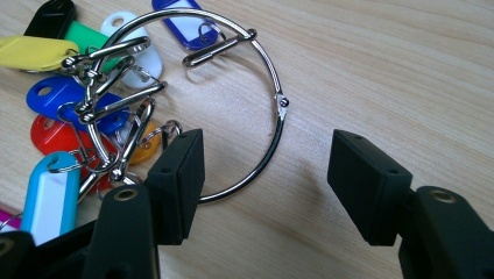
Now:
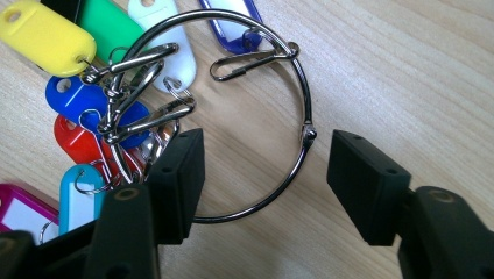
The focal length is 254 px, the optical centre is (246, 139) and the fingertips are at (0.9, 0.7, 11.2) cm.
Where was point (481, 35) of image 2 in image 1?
[394, 15]
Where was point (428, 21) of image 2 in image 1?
[349, 11]
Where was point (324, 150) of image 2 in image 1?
[299, 120]
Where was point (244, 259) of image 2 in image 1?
[233, 246]
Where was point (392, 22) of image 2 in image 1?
[321, 15]
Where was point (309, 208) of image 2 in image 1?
[296, 178]
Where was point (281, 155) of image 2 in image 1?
[256, 129]
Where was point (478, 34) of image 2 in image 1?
[391, 14]
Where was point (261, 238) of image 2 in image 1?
[250, 218]
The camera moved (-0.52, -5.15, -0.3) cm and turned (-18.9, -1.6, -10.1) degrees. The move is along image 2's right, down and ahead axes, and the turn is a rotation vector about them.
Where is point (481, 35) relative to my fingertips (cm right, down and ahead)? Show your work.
In image 1: (394, 15)
Lens distortion: small
Without the rotation = (394, 15) rotated by (18.9, 1.6, 10.1) degrees = (475, -77)
Parallax in y = -77 - 35 = -112 px
Pixels from centre = -77 - 139 = -216 px
Depth = (focal length · move down - pixels from centre · move ahead) / parallax = (254 · (-5.15) - (-216) · (-0.3)) / (-112) = (-1308.1 - 64.8) / (-112) = -1372.9 / (-112) = 12.3 cm
Right of the camera = (x - centre x) · depth / focal length = (481 - 246) · 12.3 / 254 = 11.4 cm
Down from the camera = (y - centre y) · depth / focal length = (35 - 139) · 12.3 / 254 = -5.0 cm
From the fingertips = (right, down, depth) - fingertips = (11.4, -5.0, 12.3) - (0.9, 0.7, 11.2) = (10.5, -5.7, 1.1) cm
Would the fingertips close on that exact spot? no
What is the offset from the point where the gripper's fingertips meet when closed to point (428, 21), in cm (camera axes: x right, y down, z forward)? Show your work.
In image 1: (349, 11)
Lens distortion: small
Without the rotation = (349, 11) rotated by (18.9, 1.6, 10.1) degrees = (421, -94)
Parallax in y = -94 - 21 = -115 px
Pixels from centre = -94 - 139 = -233 px
Depth = (focal length · move down - pixels from centre · move ahead) / parallax = (254 · (-5.15) - (-233) · (-0.3)) / (-115) = (-1308.1 - 69.9) / (-115) = -1378 / (-115) = 12.0 cm
Right of the camera = (x - centre x) · depth / focal length = (428 - 246) · 12.0 / 254 = 8.6 cm
Down from the camera = (y - centre y) · depth / focal length = (21 - 139) · 12.0 / 254 = -5.6 cm
From the fingertips = (right, down, depth) - fingertips = (8.6, -5.6, 12.0) - (0.9, 0.7, 11.2) = (7.7, -6.3, 0.8) cm
Would the fingertips close on that exact spot? no
